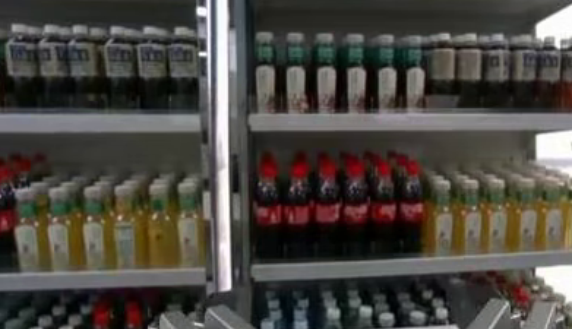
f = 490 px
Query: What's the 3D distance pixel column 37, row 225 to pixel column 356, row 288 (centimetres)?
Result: ~81.9 centimetres
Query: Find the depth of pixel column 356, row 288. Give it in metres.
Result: ~1.359 metres
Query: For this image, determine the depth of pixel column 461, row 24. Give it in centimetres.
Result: ~145.3 centimetres
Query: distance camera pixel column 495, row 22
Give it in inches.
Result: ~57.3 inches
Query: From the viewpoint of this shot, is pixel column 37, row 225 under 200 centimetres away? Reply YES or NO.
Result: YES
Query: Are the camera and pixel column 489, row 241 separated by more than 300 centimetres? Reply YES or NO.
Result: NO
